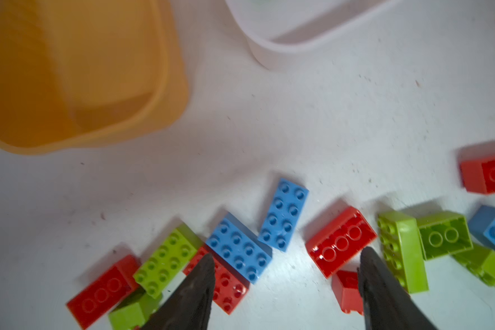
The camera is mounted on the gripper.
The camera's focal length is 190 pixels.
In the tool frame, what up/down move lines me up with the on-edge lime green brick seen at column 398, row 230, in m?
0.048 down

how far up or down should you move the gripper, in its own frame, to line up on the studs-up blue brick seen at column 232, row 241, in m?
0.065 down

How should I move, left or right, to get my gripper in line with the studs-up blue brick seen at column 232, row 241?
left

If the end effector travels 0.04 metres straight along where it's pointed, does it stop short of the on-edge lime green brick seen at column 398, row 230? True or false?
true

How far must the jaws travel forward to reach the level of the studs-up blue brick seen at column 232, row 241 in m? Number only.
0.072

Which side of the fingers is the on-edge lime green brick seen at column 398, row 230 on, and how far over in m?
0.122 right

